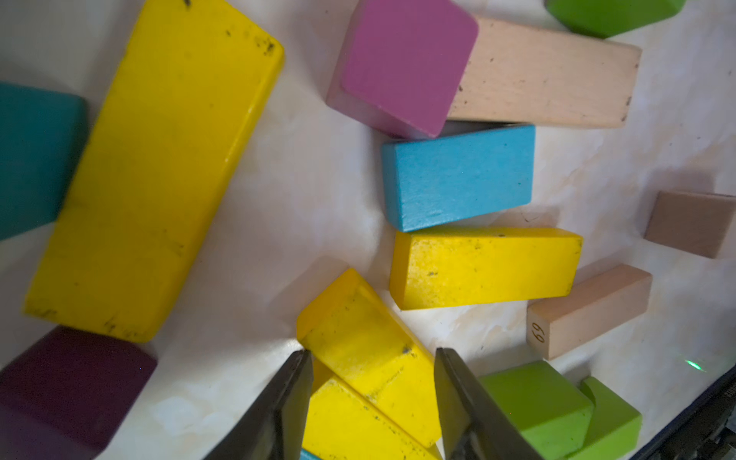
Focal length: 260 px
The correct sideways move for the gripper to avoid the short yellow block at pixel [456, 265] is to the left.
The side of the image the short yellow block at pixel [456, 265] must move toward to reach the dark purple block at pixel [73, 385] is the left.
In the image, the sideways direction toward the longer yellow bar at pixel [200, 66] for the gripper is left.
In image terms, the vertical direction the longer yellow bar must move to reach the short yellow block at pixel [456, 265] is down.
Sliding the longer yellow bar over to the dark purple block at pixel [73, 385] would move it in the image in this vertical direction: down.
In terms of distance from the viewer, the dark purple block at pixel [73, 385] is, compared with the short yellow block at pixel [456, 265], closer.
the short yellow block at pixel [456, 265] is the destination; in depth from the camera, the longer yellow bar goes farther
